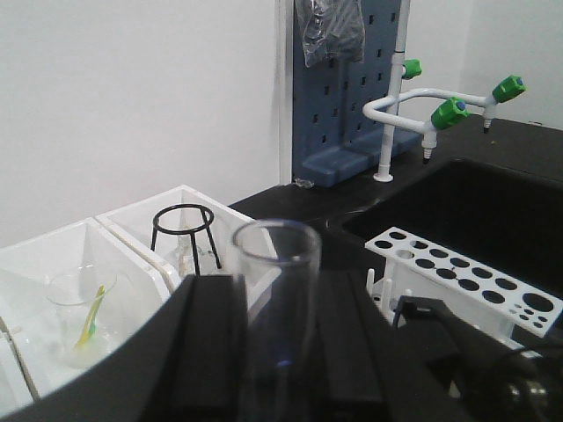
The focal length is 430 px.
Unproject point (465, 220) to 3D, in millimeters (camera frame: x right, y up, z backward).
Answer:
(493, -72, -1142)

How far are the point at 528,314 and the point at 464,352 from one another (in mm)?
182

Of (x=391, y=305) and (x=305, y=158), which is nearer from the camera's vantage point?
(x=391, y=305)

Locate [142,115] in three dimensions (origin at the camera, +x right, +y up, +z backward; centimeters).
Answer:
(-21.4, 12.4, -70.7)

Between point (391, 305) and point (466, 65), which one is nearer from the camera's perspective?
point (391, 305)

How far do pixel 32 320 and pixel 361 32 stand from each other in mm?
762

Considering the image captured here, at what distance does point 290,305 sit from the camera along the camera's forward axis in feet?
0.31

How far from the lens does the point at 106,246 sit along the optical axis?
0.58 m

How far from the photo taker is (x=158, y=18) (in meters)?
0.68

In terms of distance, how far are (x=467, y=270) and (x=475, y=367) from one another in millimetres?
229

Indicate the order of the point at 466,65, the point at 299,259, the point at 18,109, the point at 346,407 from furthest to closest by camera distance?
the point at 466,65 → the point at 18,109 → the point at 299,259 → the point at 346,407

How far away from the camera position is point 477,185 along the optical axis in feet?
3.62

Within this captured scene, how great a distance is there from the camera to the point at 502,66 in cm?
142.2

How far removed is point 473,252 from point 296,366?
117.1cm

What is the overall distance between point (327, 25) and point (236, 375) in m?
0.82

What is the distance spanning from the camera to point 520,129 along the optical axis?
1.34 metres

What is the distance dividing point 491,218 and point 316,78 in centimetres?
56.5

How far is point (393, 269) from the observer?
22.58 inches

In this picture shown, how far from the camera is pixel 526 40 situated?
4.437 feet

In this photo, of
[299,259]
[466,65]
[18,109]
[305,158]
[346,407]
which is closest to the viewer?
[346,407]

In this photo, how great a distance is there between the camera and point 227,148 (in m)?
0.85

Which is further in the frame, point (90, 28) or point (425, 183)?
point (425, 183)

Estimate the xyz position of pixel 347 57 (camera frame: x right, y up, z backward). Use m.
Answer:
(0.149, 0.277, -0.901)
